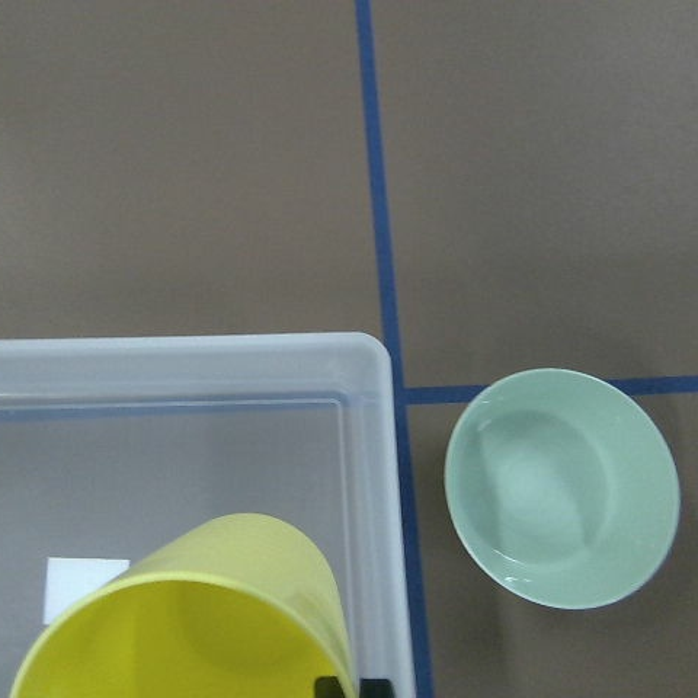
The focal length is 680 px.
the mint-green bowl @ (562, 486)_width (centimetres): 12.3
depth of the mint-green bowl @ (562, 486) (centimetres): 36.7
